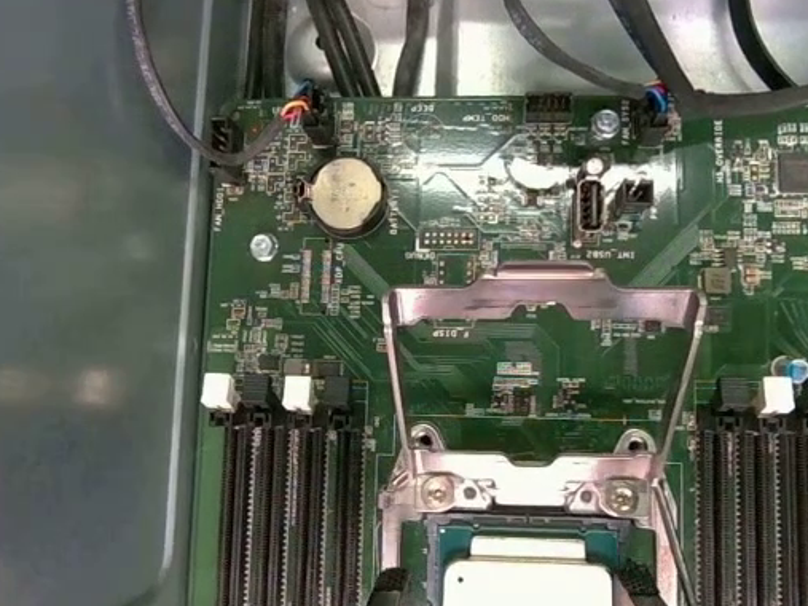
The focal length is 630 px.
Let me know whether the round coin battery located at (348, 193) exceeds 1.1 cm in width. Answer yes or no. yes
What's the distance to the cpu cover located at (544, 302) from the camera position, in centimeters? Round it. 17 cm
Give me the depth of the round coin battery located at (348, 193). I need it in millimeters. 172 mm
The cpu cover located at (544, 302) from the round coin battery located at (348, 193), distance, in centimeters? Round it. 6 cm
